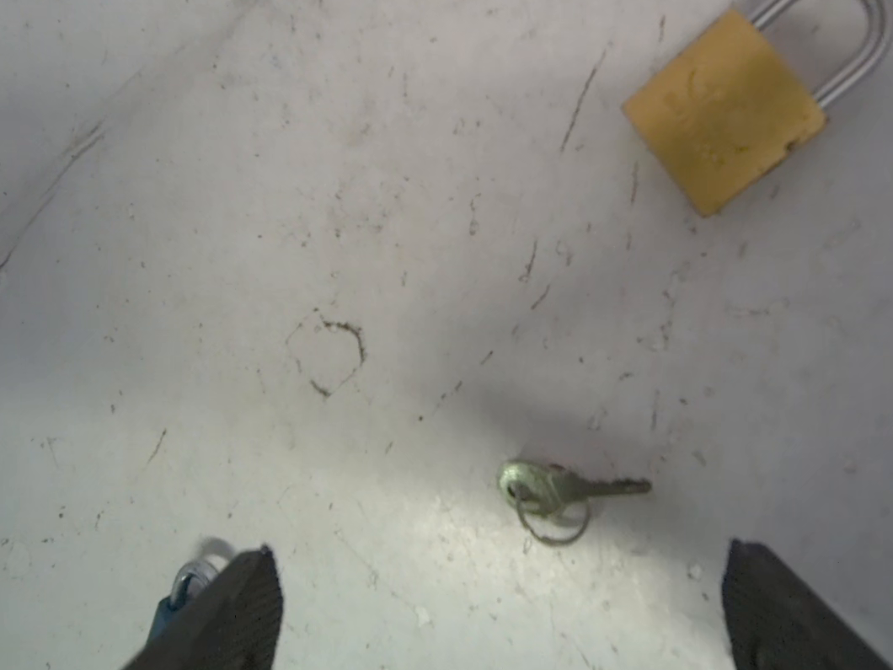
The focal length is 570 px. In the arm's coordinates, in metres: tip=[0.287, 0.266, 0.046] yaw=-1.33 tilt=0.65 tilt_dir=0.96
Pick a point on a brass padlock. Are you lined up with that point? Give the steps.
Brass padlock: pixel (721, 111)
Where the gripper would land if lowered straight down: (550, 506)
Offset right in the image ≈ 0.034 m
Offset up in the image ≈ 0.073 m
Image right, in the arm's axes = (cos(yaw), sin(yaw)) = (cos(-1.33), sin(-1.33)) = (0.238, -0.971)
Image up, in the arm's axes = (-sin(yaw), cos(yaw)) = (0.971, 0.238)
Move = offset right × image right + offset up × image up = 0.034 × (0.238, -0.971) + 0.073 × (0.971, 0.238) = (0.079, -0.016) m
Goal = tip + move = (0.287, 0.266) + (0.079, -0.016) = (0.366, 0.250) m
Distance to move = √(0.079² + (-0.016)²) = 0.081 m
Lined up (within 0.02 m)? 0.081 ≥ 0.02, so no
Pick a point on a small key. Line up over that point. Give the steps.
Small key: pixel (542, 490)
Where the gripper would land if lowered straight down: (550, 506)
Offset right in the image ≈ -0.002 m
Offset up in the image ≈ 0.003 m
Image right, in the arm's axes = (cos(yaw), sin(yaw)) = (cos(-1.33), sin(-1.33)) = (0.238, -0.971)
Image up, in the arm's axes = (-sin(yaw), cos(yaw)) = (0.971, 0.238)
Move = offset right × image right + offset up × image up = -0.002 × (0.238, -0.971) + 0.003 × (0.971, 0.238) = (0.002, 0.003) m
Goal = tip + move = (0.287, 0.266) + (0.002, 0.003) = (0.289, 0.269) m
Distance to move = √(0.002² + 0.003²) = 0.004 m
Lined up before moving (within 0.02 m)? 0.004 < 0.02, so yes
